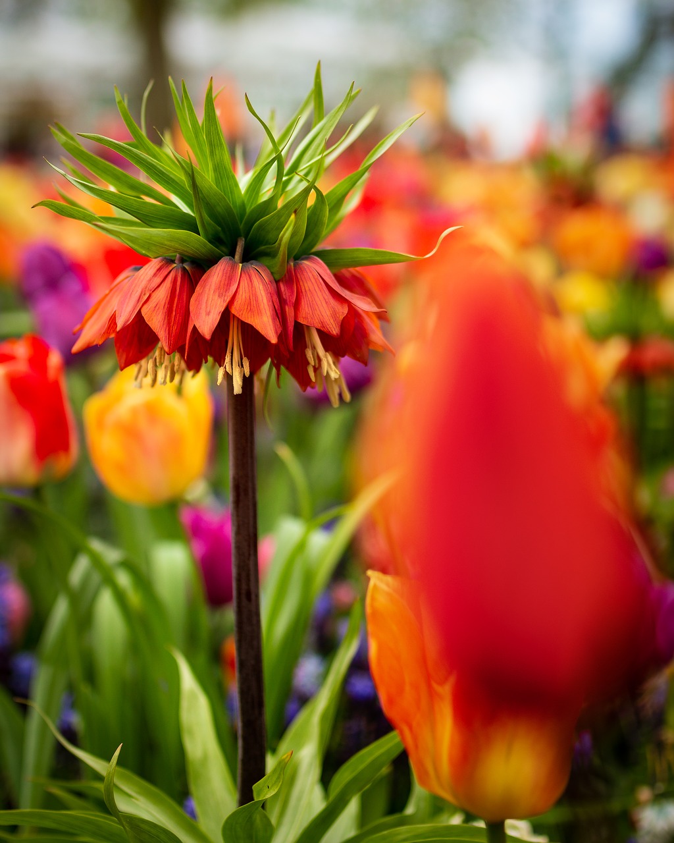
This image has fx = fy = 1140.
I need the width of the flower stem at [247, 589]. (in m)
0.011 meters
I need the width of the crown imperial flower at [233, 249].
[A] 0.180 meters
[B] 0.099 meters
[A]
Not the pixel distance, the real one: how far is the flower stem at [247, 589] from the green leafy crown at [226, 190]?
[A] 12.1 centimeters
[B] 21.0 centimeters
[B]
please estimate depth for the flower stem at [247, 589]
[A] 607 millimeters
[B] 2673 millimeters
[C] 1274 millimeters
[A]
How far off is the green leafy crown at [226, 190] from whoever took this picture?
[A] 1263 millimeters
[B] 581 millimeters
[B]
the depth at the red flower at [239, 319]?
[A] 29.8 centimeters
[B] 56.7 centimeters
[B]
